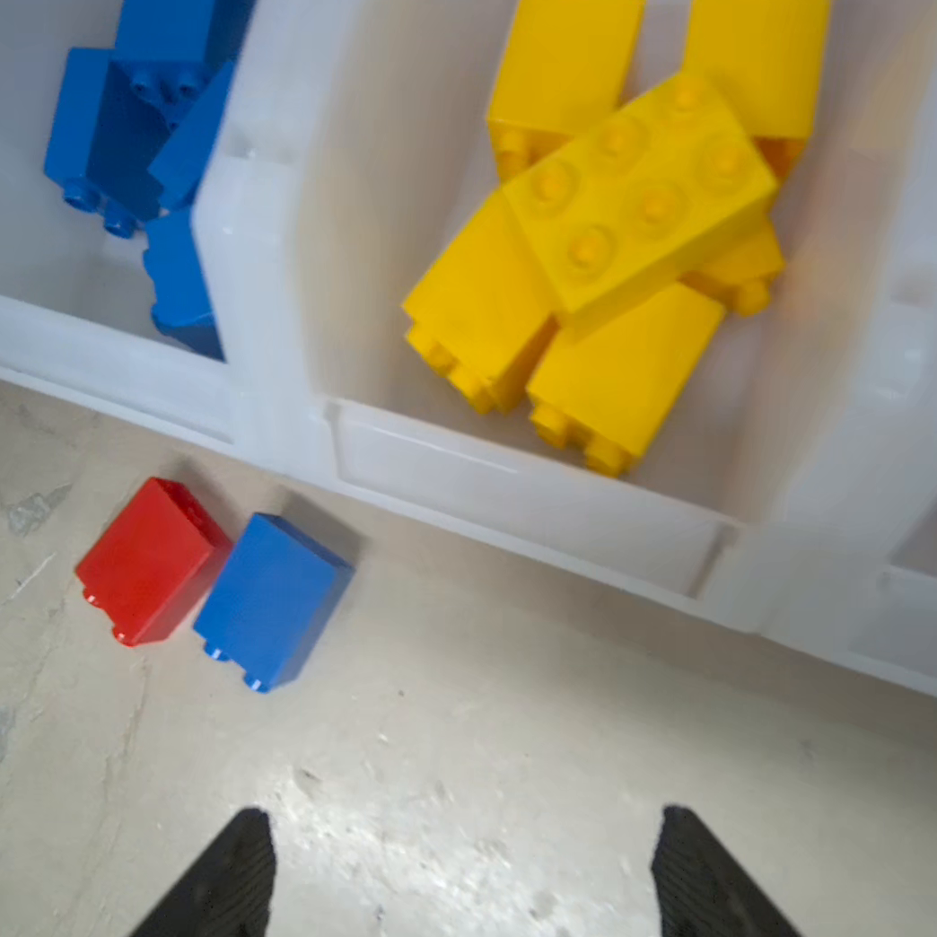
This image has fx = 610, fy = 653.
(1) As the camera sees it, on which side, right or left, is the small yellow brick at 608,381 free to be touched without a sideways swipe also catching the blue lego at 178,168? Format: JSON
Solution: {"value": "right"}
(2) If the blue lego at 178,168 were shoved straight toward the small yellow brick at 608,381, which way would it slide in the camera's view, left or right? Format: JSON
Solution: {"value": "right"}
